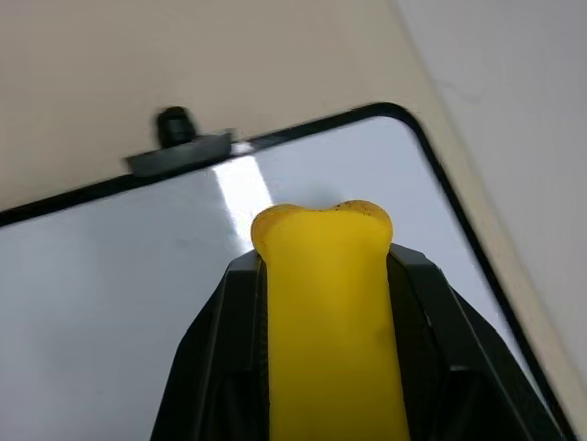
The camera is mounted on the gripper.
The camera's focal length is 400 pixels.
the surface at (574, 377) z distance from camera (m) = 0.142
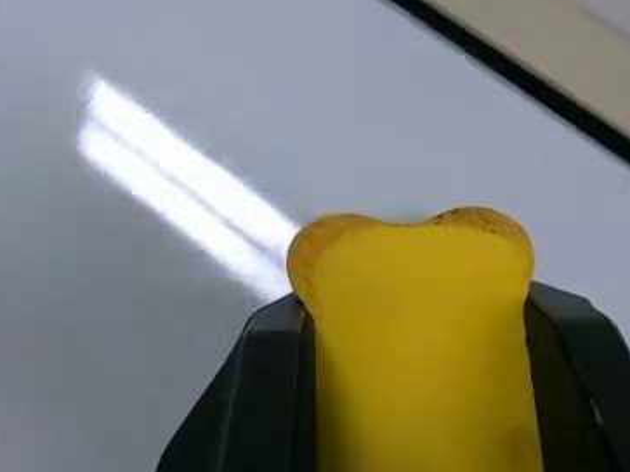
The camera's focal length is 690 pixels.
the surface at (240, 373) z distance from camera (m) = 0.075
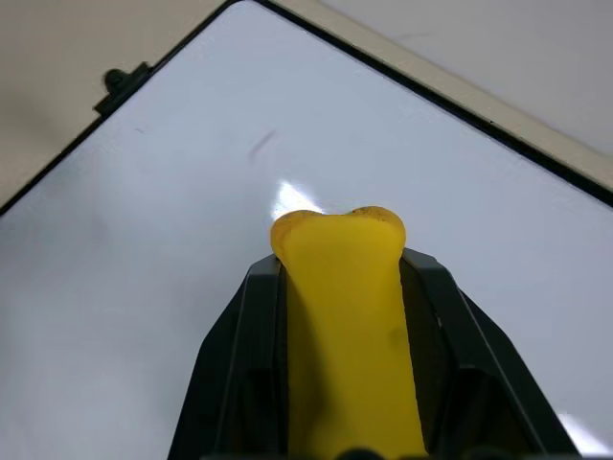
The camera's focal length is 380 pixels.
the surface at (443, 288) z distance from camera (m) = 0.080
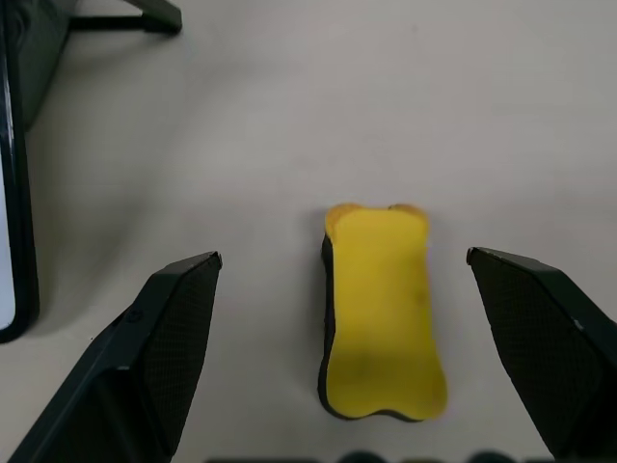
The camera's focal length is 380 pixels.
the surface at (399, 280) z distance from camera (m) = 0.130
